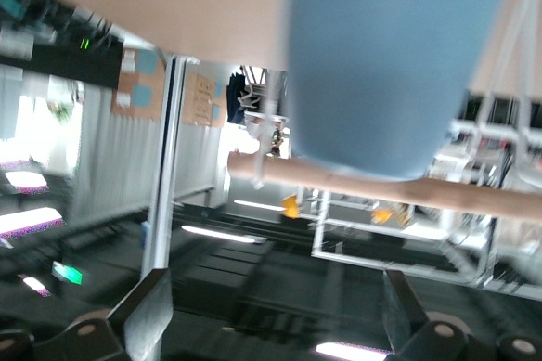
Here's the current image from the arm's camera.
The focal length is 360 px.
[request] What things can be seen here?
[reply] Blue cup-like object, tan surface, metal pole, white frame, cardboard boxes, ceiling lights, gripper fingers
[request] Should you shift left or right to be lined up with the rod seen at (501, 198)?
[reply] Right.
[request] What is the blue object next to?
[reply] The blue object is next to the tan surface, by its long edge.
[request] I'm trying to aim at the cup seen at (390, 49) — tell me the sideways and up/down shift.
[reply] Right 0.038m, up 0.099m.
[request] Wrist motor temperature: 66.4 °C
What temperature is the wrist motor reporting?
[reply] 66.4 °C
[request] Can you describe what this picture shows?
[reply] A blurry, upside-down view of a large indoor workspace, with a blue cup-like object close to the camera, a tan surface, metal framing, ceiling lights and two dark gripper fingers.
